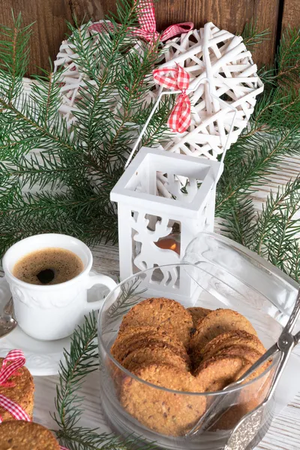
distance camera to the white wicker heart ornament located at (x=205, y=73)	0.932 m
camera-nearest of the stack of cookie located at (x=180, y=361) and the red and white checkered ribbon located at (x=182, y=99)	The stack of cookie
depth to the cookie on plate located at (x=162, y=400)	0.695 m
